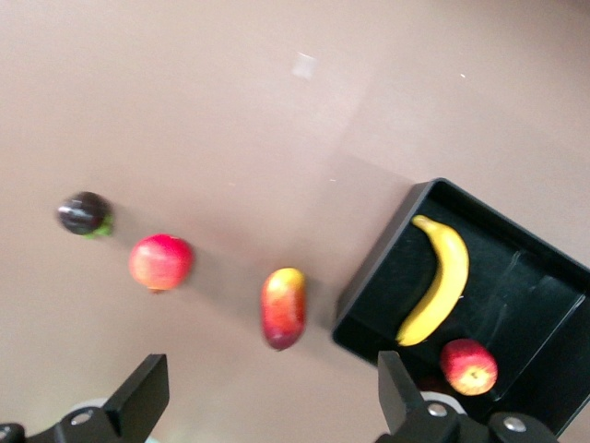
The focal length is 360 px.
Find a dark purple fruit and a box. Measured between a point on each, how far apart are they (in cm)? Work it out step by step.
Dark purple fruit: pixel (86, 213), depth: about 49.0 cm
Box: pixel (540, 287), depth: about 52.3 cm
Difference across the image: about 66.0 cm
Depth difference = 52.3 - 49.0 = 3.3 cm
Straight-line distance = sqrt(difference across the image^2 + depth difference^2) = sqrt(66.0^2 + 3.3^2) = 66.1 cm
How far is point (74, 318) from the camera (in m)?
0.574
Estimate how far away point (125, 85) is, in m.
0.501
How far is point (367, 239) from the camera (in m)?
0.526
